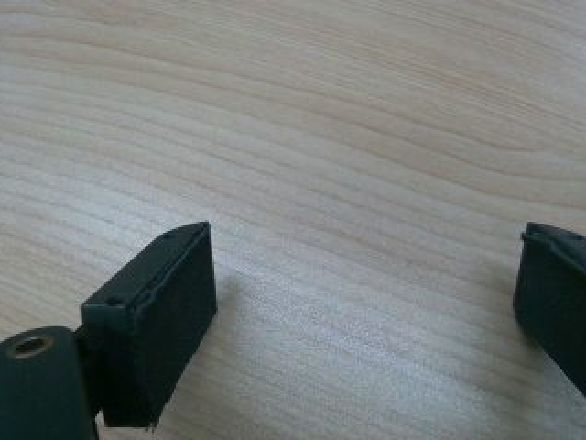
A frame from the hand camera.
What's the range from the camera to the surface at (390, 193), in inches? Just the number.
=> 4.6
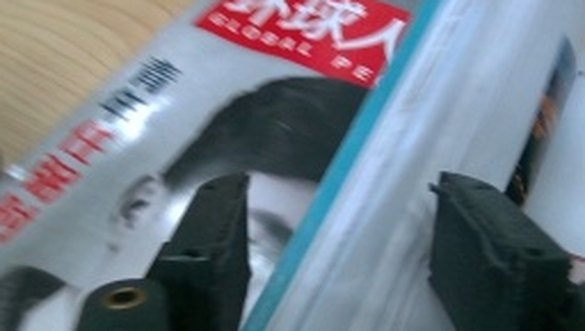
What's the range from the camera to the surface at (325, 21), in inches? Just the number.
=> 8.4
